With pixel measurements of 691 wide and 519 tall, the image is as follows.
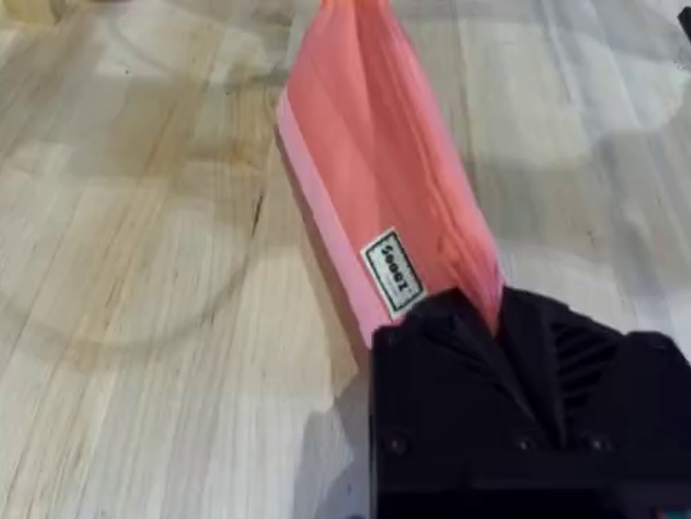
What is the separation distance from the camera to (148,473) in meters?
0.21

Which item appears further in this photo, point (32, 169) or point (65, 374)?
point (32, 169)

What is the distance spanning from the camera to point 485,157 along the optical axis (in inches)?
14.09

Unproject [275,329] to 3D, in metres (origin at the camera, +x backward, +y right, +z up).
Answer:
(-0.260, -0.034, -0.034)

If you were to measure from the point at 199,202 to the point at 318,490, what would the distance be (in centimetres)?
16.4

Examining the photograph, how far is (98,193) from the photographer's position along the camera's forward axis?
11.28 inches

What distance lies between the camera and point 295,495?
219 millimetres

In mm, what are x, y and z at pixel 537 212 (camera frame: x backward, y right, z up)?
(-338, 125, 30)

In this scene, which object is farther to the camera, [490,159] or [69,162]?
[490,159]

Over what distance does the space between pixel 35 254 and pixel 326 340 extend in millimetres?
148

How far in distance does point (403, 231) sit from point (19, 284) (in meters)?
0.18

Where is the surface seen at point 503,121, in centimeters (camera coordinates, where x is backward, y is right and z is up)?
(-38.4, 11.6, 10.1)

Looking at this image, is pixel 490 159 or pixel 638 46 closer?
pixel 490 159

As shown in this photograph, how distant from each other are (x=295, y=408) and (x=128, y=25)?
0.29 metres

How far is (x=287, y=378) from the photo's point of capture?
24.7 cm

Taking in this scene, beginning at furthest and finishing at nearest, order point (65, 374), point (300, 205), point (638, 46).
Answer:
point (638, 46) → point (300, 205) → point (65, 374)

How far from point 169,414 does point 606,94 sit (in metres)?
0.41

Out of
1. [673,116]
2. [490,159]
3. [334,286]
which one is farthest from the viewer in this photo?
[673,116]

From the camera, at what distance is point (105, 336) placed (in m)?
0.24

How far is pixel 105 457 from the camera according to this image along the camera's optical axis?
0.21 meters

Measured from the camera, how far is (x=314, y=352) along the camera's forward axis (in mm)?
256

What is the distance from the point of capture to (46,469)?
0.21 metres

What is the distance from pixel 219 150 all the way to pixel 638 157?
304 mm
